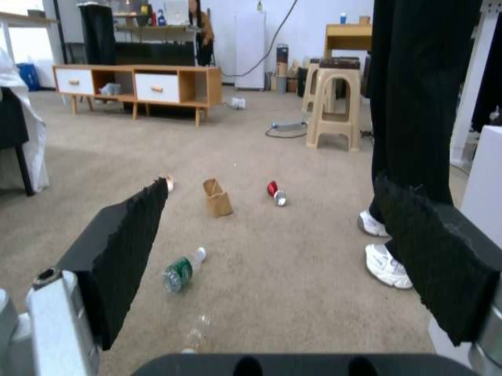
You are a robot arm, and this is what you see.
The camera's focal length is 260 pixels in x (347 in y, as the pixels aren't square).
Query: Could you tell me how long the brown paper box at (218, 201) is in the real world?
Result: 16.8 centimeters, roughly.
